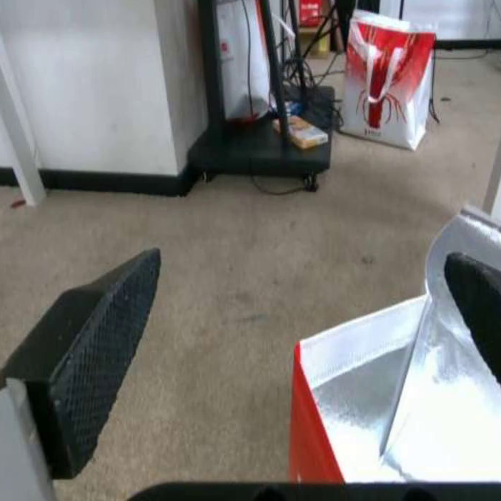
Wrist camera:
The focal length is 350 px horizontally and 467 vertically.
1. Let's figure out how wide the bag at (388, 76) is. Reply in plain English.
28.3cm
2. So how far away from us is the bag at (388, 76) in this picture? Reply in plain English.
Close to 112.9cm.
